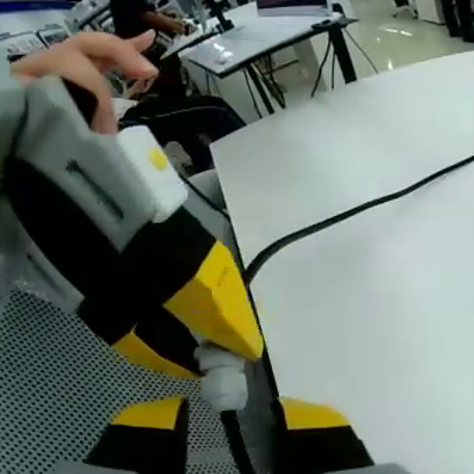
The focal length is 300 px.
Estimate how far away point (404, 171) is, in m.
0.305
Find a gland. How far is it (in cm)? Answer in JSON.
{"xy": [223, 377], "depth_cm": 11.1}
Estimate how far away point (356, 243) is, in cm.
28.6
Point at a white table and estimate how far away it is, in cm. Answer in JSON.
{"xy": [459, 354], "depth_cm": 18.5}
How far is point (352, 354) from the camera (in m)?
0.231
